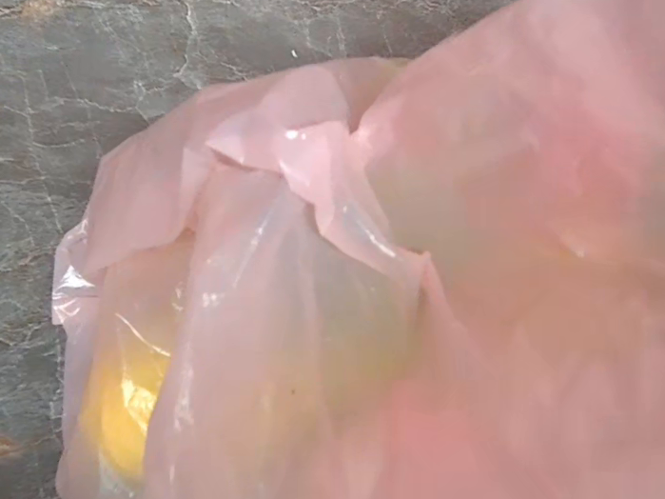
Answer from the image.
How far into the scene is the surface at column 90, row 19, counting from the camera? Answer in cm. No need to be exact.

27

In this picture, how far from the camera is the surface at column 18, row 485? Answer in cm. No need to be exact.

18

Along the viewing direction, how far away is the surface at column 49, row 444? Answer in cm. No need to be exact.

19

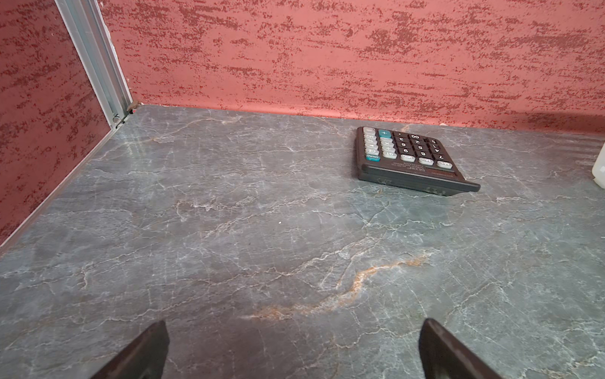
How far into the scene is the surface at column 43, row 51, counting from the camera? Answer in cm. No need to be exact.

30

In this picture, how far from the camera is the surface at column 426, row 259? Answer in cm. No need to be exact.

24

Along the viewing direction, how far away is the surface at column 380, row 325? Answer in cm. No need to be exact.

20

